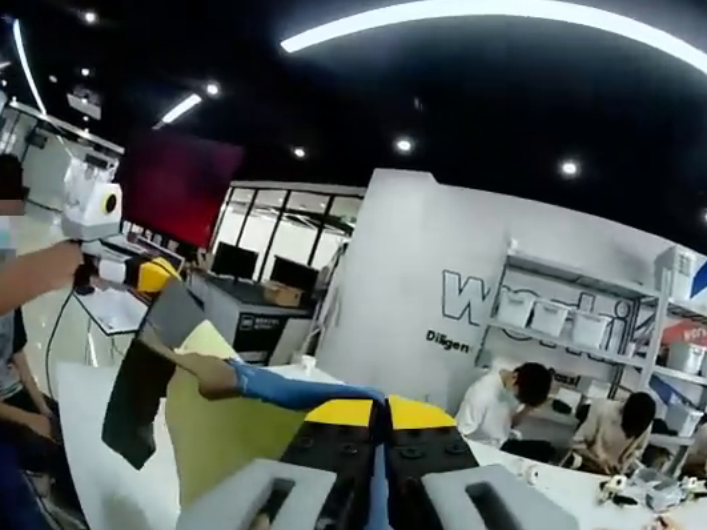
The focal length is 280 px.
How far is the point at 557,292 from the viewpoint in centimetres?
218.0

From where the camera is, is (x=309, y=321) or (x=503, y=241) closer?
(x=503, y=241)

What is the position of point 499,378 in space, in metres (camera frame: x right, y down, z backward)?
(0.760, 0.603, -1.245)

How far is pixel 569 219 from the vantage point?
2234 mm

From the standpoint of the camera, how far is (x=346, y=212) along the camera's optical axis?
4144 millimetres

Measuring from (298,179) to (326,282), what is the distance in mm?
2573

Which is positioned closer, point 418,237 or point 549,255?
point 549,255

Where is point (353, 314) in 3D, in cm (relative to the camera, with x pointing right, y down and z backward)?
(-0.2, 55.4, -308.7)

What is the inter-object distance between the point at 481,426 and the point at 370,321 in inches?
74.64

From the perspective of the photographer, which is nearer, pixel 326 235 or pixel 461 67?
pixel 461 67

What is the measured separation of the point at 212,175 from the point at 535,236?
2795mm

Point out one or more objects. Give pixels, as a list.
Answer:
- white desk (91, 453)
- garment (217, 420)
- curved light strip (530, 12)

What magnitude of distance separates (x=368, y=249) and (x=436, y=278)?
0.810m

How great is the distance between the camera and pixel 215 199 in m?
0.798

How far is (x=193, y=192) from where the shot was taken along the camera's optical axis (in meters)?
0.792

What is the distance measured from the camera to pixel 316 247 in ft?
14.082

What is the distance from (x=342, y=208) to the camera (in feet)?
13.795

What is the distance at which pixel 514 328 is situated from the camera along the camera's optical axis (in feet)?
5.990
